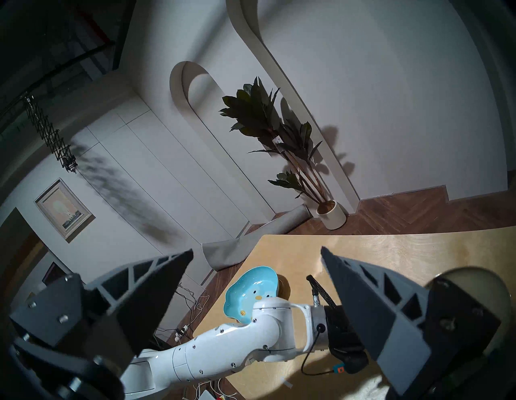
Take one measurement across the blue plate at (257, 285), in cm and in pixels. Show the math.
Real size ≈ 23.0 cm
Edge pixels: (228, 316), (273, 270)
Size in pixels = √((273 - 228)² + (316 - 270)²) = 64 px
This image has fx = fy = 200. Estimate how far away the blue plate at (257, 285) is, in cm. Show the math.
Distance from the camera = focal length × real size / size in pixels = 200 × 23.0 / 64 = 71.9 cm
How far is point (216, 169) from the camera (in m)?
2.67
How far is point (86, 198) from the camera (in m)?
1.90
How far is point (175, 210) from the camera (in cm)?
248.8
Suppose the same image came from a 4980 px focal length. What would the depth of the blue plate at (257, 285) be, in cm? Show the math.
Distance from the camera = focal length × real size / size in pixels = 4980 × 23.0 / 64 = 1789.7 cm
